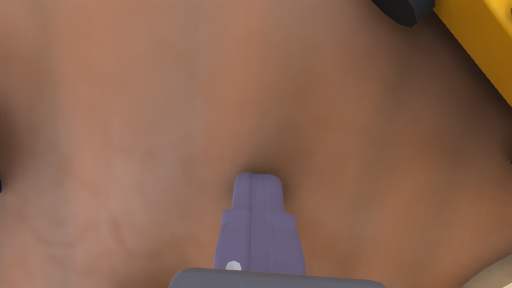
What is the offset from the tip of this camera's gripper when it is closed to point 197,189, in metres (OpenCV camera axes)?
(-0.029, 0.000, 0.000)

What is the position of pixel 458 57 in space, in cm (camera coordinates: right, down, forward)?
(8.8, -3.7, 14.7)

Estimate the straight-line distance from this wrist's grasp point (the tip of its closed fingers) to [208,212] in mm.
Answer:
28

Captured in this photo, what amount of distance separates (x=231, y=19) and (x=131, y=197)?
0.320ft

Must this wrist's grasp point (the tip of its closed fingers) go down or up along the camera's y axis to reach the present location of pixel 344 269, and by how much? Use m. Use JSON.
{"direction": "down", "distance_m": 0.045}

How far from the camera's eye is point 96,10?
141 millimetres

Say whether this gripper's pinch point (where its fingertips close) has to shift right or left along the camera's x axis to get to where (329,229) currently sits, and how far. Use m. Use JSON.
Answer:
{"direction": "right", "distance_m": 0.037}

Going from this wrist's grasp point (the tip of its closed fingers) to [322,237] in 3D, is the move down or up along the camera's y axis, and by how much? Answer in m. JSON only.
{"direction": "down", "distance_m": 0.026}

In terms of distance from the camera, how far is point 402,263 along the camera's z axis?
0.18 m

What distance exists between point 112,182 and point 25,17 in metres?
0.08

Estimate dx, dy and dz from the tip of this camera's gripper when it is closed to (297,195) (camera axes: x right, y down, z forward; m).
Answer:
(0.020, 0.003, 0.001)

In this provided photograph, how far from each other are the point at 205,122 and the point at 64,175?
7.4 centimetres

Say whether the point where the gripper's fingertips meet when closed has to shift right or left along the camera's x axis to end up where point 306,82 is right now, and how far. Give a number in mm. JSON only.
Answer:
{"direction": "right", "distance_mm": 22}

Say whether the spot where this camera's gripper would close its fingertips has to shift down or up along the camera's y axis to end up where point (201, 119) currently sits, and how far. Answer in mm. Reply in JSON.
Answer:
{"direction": "up", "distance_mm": 33}

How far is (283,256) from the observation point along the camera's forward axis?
0.10 metres

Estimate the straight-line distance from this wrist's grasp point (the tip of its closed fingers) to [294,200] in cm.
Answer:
2.0

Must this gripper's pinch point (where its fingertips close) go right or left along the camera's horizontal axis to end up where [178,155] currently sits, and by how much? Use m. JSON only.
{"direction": "left", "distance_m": 0.037}

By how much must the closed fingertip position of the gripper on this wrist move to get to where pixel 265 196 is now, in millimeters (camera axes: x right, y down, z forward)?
(3, 0, -25)

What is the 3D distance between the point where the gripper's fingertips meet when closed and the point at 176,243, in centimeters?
5.2

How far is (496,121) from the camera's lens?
0.513ft
